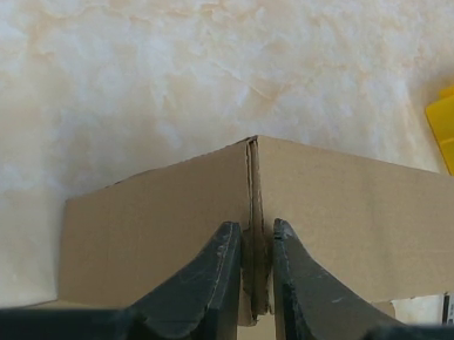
remaining stroke from fingertips to the box at column 401, row 232: 2.6 centimetres
end effector lateral offset to the box at column 401, row 232: right: 6.2 centimetres
